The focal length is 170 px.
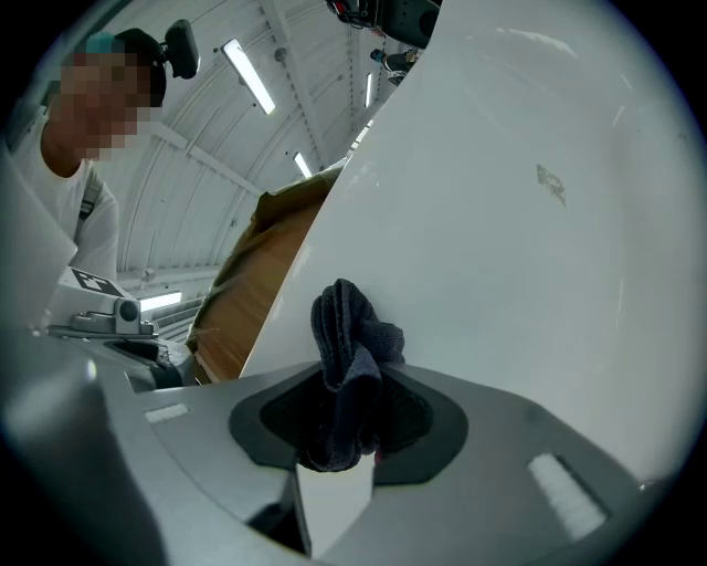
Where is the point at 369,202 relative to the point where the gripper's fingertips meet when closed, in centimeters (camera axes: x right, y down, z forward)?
(2.1, -12.7, 4.3)

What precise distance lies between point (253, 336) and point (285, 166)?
4204 millimetres

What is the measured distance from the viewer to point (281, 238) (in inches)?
9.09

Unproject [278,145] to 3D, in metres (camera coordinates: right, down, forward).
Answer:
(-1.473, -2.631, 2.562)

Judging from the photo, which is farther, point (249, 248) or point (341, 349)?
point (249, 248)

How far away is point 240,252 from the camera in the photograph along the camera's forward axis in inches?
8.87

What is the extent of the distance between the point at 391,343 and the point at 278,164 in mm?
4122

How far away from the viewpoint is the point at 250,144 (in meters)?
2.00

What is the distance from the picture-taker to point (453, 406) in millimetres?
52

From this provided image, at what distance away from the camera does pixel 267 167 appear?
2.73 meters

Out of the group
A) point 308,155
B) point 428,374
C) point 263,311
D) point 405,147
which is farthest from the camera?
point 308,155

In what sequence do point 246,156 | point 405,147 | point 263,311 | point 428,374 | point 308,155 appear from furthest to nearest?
point 308,155, point 246,156, point 263,311, point 405,147, point 428,374

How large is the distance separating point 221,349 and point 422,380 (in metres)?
0.28

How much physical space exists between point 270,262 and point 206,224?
3.20 m

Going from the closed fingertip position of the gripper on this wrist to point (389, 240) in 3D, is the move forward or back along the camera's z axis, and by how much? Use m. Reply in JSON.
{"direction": "forward", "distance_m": 0.041}

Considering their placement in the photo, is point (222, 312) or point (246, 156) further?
point (246, 156)

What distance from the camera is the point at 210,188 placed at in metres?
1.87

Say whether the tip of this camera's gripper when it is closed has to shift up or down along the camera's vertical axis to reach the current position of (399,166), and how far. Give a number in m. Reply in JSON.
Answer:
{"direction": "up", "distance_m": 0.170}

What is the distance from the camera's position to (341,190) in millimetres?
151

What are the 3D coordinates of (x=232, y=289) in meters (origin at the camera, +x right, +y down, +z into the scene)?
(-0.186, 0.013, 0.221)

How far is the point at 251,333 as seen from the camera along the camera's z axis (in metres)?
0.20

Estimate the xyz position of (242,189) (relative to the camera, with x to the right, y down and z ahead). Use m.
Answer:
(-2.053, -1.667, 2.501)

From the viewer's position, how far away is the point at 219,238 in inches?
103.68

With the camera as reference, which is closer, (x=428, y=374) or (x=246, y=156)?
(x=428, y=374)

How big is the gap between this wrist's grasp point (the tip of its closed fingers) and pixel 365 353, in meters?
0.02

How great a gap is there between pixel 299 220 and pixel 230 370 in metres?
0.25

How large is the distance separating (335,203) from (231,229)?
3743 mm
